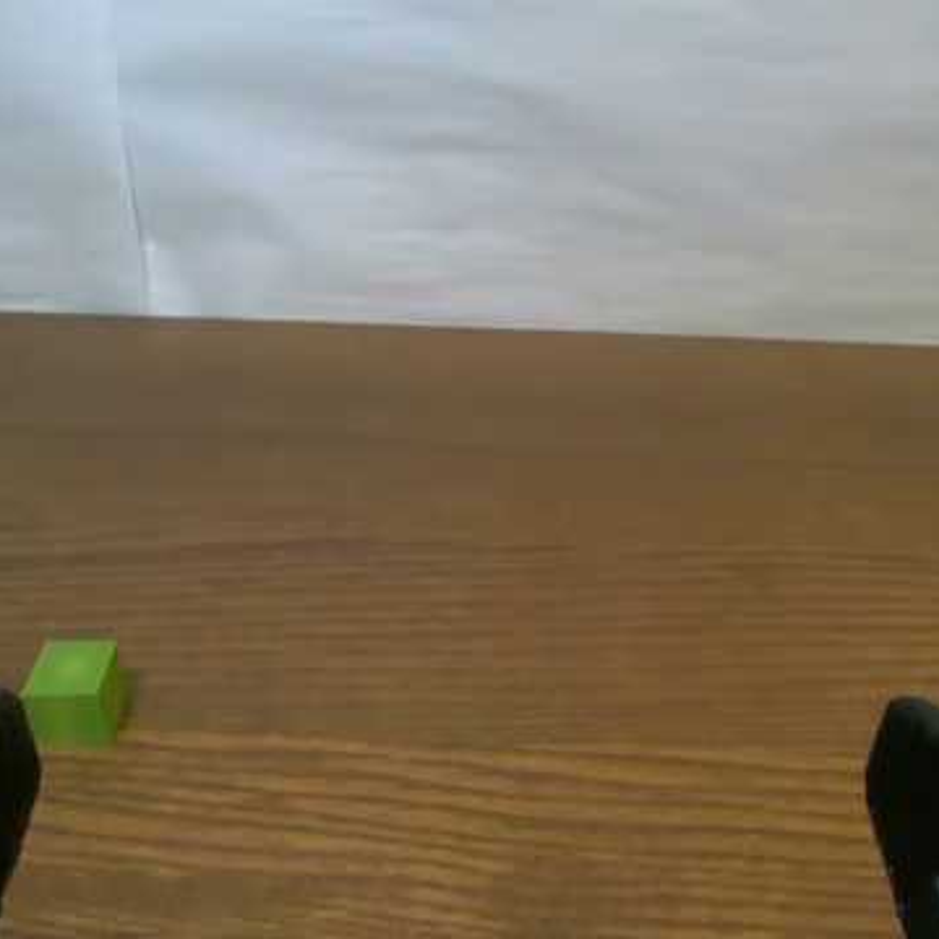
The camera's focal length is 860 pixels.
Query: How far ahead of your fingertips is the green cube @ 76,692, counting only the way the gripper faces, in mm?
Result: 150 mm
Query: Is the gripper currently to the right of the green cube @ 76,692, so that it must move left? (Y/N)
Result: Y
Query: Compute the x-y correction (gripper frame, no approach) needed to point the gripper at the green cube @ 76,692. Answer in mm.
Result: left by 132 mm, down by 132 mm
